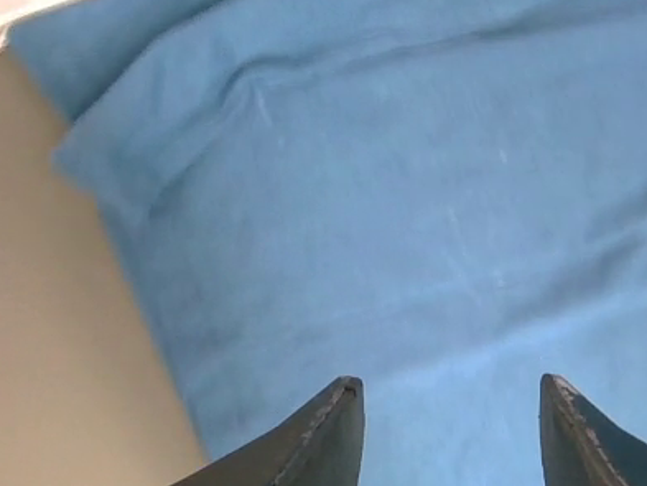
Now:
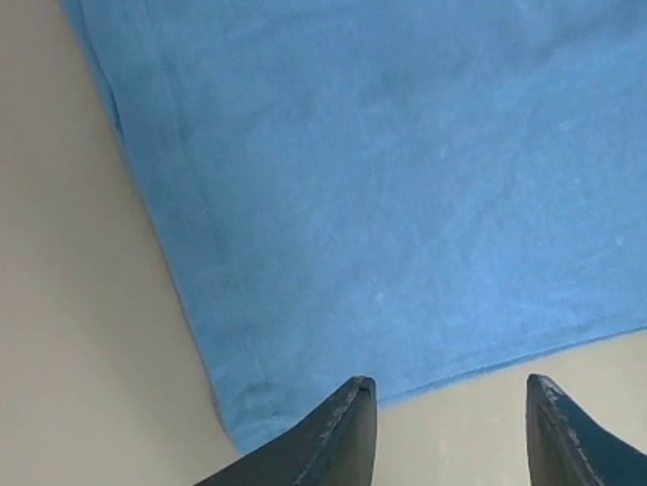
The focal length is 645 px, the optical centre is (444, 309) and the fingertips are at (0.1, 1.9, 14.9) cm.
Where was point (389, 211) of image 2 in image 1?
[396, 452]
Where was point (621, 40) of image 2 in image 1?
[555, 316]
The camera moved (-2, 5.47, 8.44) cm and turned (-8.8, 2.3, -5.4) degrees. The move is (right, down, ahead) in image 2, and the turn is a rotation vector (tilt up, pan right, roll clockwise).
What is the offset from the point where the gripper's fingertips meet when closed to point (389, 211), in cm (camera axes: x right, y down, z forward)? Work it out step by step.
Same point in image 1: (396, 452)
Lens distortion: small
Corrected for the turn = (396, 452) rotated by (8.8, -2.3, 5.4) degrees = (363, 345)
Parallax in y = 345 - 211 = 134 px
Pixels from centre = 345 - 309 = 36 px
Depth = (focal length · move down - pixels from centre · move ahead) / parallax = (645 · 5.47 - 36 · 8.44) / 134 = (3528.15 - 303.84) / 134 = 3224.31 / 134 = 24.1 cm
Right of the camera = (x - centre x) · depth / focal length = (389 - 444) · 24.1 / 645 = -2.1 cm
Down from the camera = (y - centre y) · depth / focal length = (211 - 309) · 24.1 / 645 = -3.7 cm
Offset = (right, down, depth) - fingertips = (-2.1, -3.7, 24.1) - (0.1, 1.9, 14.9) = (-2.2, -5.6, 9.2) cm
Between the fingers? no
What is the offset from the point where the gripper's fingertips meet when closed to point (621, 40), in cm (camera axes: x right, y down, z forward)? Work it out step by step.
Same point in image 1: (555, 316)
Lens distortion: small
Corrected for the turn = (555, 316) rotated by (8.8, -2.3, 5.4) degrees = (533, 226)
Parallax in y = 226 - 40 = 186 px
Pixels from centre = 226 - 309 = -83 px
Depth = (focal length · move down - pixels from centre · move ahead) / parallax = (645 · 5.47 - (-83) · 8.44) / 186 = (3528.15 - (-700.52)) / 186 = 4228.67 / 186 = 22.7 cm
Right of the camera = (x - centre x) · depth / focal length = (621 - 444) · 22.7 / 645 = 6.2 cm
Down from the camera = (y - centre y) · depth / focal length = (40 - 309) · 22.7 / 645 = -9.5 cm
Offset = (right, down, depth) - fingertips = (6.2, -9.5, 22.7) - (0.1, 1.9, 14.9) = (6.1, -11.4, 7.8) cm
Between the fingers? no
